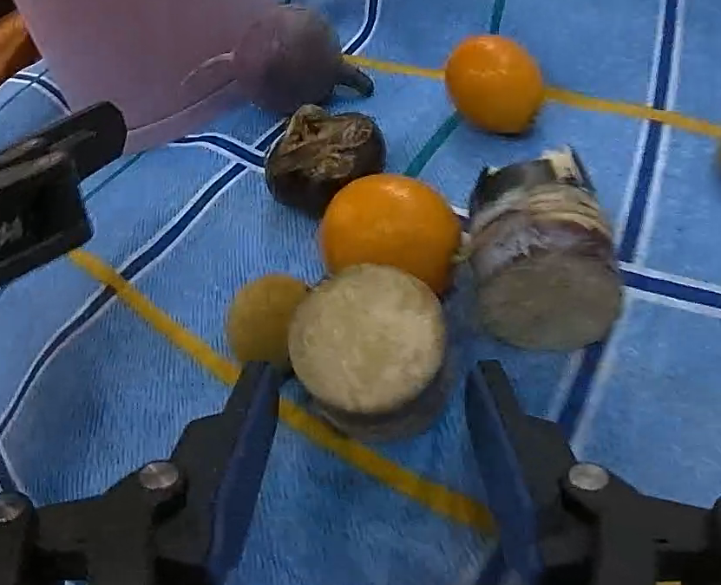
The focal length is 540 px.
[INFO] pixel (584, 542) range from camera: 0.06 m
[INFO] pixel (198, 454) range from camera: 0.09 m
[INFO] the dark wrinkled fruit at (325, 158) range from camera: 0.17 m
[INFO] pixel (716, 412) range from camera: 0.11 m
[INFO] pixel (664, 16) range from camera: 0.18 m
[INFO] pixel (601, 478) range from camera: 0.07 m
